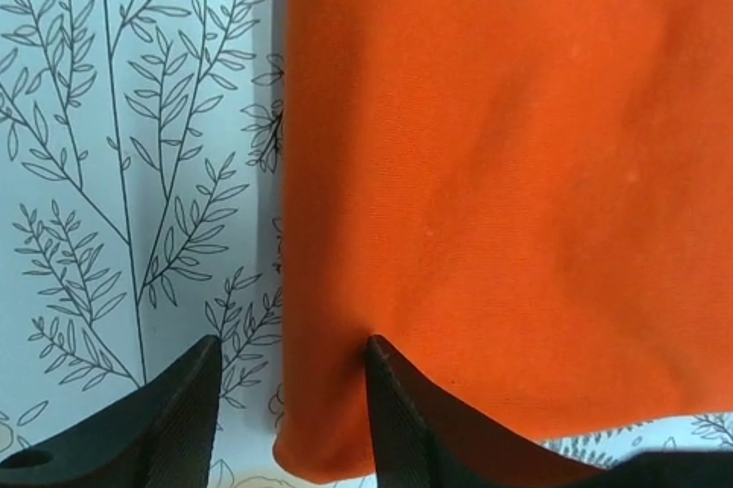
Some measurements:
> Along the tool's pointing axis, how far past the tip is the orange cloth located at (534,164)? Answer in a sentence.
Depth-wise, along the approach, the orange cloth located at (534,164) lies in front of the fingers by 3.3 cm.
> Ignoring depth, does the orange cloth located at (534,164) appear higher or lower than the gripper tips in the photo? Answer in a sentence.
The orange cloth located at (534,164) is higher in the photo.
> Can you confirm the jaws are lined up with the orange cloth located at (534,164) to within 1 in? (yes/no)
no
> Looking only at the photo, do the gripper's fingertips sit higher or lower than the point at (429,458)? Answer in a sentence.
The gripper's fingertips are higher in the photo.
